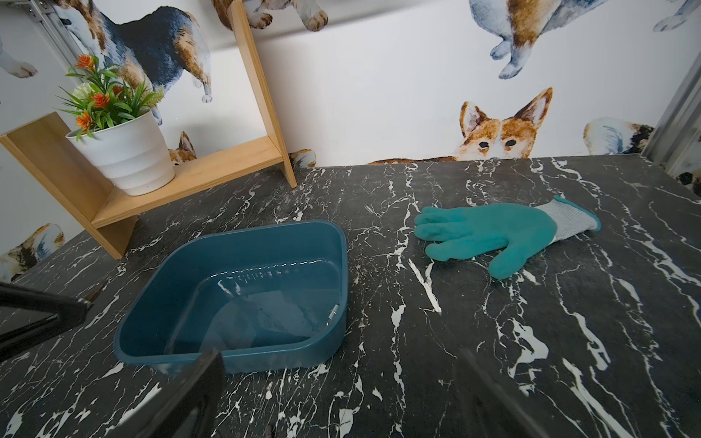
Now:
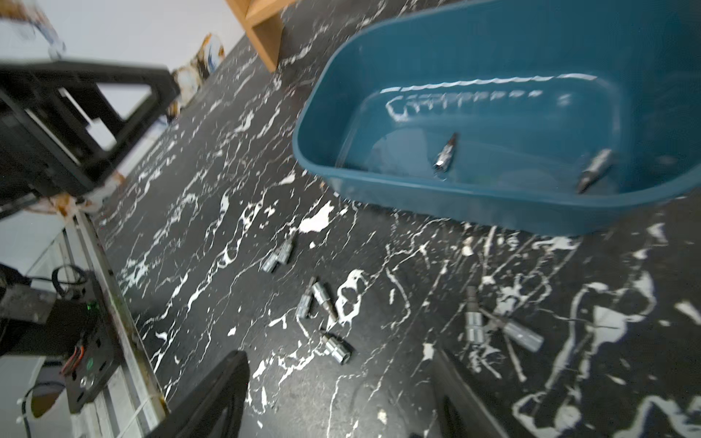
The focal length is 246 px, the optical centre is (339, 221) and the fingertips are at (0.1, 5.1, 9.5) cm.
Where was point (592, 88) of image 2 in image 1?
[328, 266]
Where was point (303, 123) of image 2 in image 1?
[128, 319]
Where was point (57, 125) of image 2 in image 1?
out of view
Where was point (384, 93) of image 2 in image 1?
[215, 276]
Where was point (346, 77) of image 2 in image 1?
[178, 271]
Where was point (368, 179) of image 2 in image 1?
[191, 359]
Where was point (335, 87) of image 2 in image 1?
[168, 280]
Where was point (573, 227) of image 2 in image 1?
[322, 356]
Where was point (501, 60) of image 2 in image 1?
[285, 254]
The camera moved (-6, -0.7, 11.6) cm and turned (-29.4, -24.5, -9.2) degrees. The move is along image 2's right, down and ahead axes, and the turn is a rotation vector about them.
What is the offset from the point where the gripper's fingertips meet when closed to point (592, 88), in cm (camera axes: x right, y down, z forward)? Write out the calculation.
In image 1: (328, 266)
Lens distortion: small
Corrected for the turn = (328, 266) rotated by (29.4, 24.5, 9.2) degrees = (445, 140)
Parallax in x = 445 − 592 = -147 px
Pixels from centre = 445 − 339 = 106 px
Depth = (focal length × move right − pixels from centre × move ahead) ÷ parallax = (246 × (-6) − 106 × 11.6) ÷ (-147) = (-1476 − 1229.6) ÷ (-147) = -2705.6 ÷ (-147) = 18.4 cm
Right of the camera ≈ 19.0 cm
Down from the camera ≈ -9.3 cm
From the fingertips = (right, down, depth) − fingertips = (19.0, -9.3, 18.4) − (0.1, 5.1, 9.5) = (18.9, -14.4, 8.9) cm
Between the fingers? no
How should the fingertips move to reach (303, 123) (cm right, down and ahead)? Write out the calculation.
In image 1: (128, 319)
Lens distortion: small, but non-square pixels can throw off triangulation
Depth ≈ 22.6 cm
Right of the camera ≈ -3.3 cm
Down from the camera ≈ -8.4 cm
From the fingertips = (right, down, depth) − fingertips = (-3.3, -8.4, 22.6) − (0.1, 5.1, 9.5) = (-3.4, -13.5, 13.1) cm
Between the fingers? no
